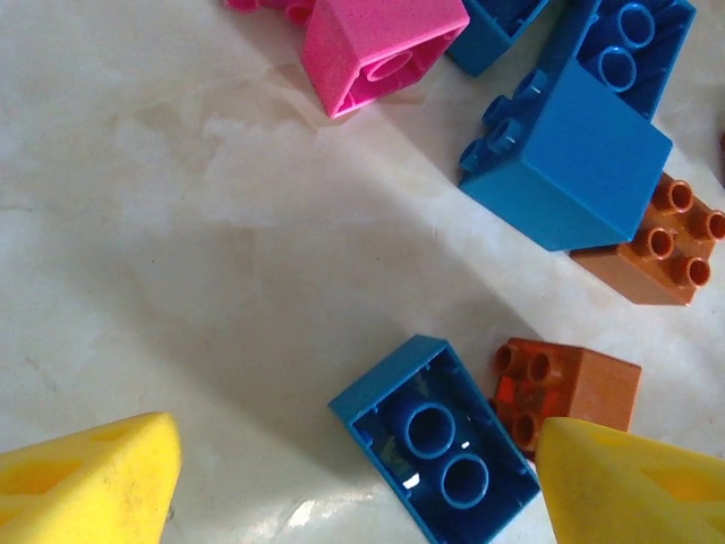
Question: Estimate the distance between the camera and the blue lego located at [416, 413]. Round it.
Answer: The blue lego located at [416, 413] sits about 11 centimeters away.

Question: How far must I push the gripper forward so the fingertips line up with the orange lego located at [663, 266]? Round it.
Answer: About 5 centimeters, forward only.

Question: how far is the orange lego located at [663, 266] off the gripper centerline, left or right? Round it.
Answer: Should be 9 centimeters right.

